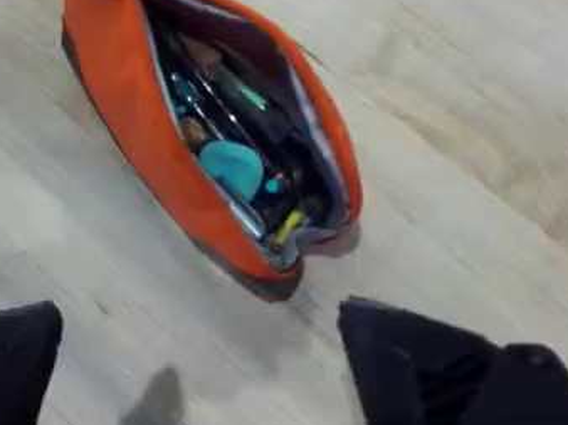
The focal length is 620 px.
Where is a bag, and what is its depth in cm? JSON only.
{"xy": [212, 101], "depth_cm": 36.1}
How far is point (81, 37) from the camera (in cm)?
35.9
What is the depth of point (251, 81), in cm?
36.4
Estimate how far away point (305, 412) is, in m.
0.35
